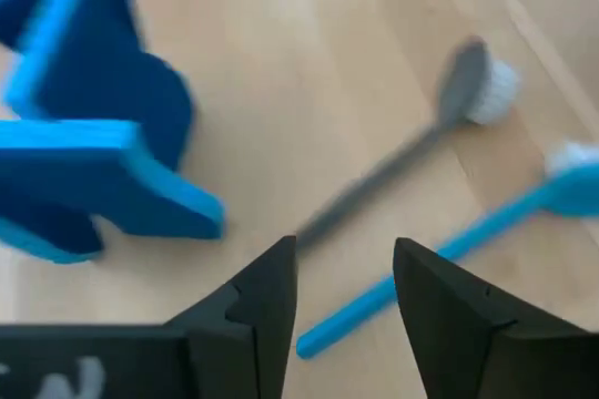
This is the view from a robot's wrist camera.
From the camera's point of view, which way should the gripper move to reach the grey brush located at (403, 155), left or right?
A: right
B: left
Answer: A
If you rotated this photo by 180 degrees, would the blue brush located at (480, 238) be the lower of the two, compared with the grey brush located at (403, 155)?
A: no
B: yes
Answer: A
